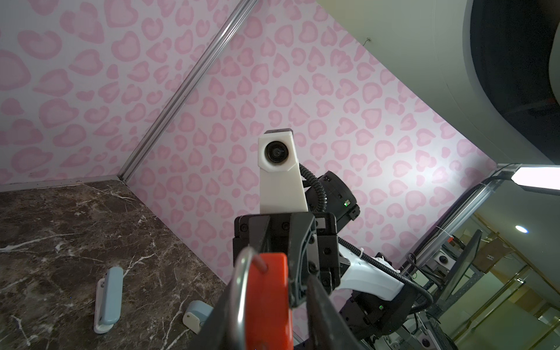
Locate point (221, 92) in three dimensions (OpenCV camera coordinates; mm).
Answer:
(-193, -292, 744)

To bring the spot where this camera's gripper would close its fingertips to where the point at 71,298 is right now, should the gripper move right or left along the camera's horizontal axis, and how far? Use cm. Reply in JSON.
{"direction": "left", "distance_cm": 38.7}

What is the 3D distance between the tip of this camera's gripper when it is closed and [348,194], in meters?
0.200

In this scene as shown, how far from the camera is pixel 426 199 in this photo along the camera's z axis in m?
0.713

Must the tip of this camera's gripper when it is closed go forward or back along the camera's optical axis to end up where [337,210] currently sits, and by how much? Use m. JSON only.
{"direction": "forward", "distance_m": 0.168}

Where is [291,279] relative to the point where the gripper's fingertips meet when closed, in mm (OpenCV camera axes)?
(11, 4, 16)

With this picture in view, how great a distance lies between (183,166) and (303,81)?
0.555 m

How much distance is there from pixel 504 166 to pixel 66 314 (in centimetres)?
122.4

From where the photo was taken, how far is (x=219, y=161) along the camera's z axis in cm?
77.0

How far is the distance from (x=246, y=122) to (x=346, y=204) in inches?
22.52

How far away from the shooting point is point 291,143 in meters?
0.183

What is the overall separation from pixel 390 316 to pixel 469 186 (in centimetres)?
60.7

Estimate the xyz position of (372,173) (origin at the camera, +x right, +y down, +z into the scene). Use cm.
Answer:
(37.1, -0.4, 72.9)

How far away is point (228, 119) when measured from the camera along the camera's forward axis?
0.753m

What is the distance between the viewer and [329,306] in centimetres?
7.2

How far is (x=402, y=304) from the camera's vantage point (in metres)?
0.372

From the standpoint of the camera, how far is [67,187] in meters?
0.552

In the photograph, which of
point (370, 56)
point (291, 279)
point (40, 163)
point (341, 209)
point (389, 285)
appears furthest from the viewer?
point (370, 56)

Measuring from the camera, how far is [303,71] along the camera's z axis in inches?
28.35

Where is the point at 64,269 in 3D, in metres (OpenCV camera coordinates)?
(-0.431, 0.184, 0.405)

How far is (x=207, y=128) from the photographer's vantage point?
2.498 ft

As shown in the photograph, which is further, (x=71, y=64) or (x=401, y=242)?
(x=401, y=242)

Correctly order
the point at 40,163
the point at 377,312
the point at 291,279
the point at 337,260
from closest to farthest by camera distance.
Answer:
the point at 291,279
the point at 337,260
the point at 377,312
the point at 40,163

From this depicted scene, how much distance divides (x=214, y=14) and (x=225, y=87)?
0.205 meters

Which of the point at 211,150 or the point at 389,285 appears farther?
the point at 211,150

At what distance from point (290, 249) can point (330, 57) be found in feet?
2.478

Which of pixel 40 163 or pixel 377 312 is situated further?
pixel 40 163
